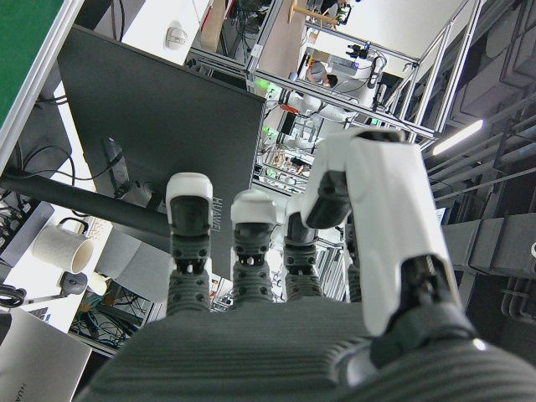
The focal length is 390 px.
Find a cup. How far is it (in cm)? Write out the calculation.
Position in the image: (65, 249)
Endpoints: (41, 230), (91, 253)
Apparent size = sqrt((91 - 41)**2 + (253 - 230)**2) = 55 px
Real size ~ 11.7 cm
Distance = focal length * real size / apparent size = 390 * 11.7 / 55 = 83.0 cm
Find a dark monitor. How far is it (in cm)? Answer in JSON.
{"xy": [173, 119], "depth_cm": 55.7}
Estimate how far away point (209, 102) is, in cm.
51.4
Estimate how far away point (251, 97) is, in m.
0.485
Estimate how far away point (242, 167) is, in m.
0.583
